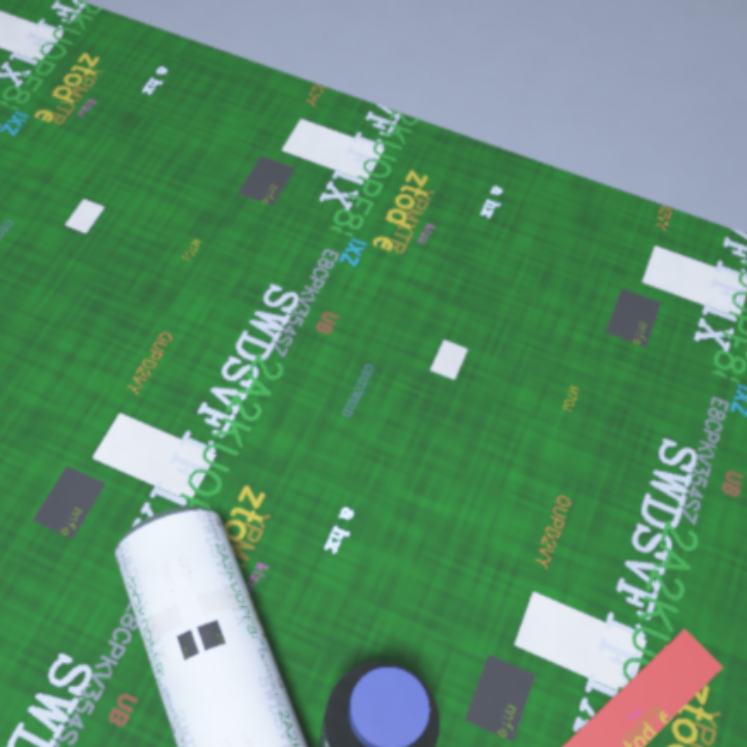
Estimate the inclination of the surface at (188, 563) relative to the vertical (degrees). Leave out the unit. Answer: 81
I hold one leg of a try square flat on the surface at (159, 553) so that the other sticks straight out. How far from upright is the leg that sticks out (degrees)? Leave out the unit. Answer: 15
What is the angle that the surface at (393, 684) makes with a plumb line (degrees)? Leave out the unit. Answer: 90
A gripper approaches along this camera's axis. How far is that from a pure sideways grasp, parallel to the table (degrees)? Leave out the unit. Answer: 60
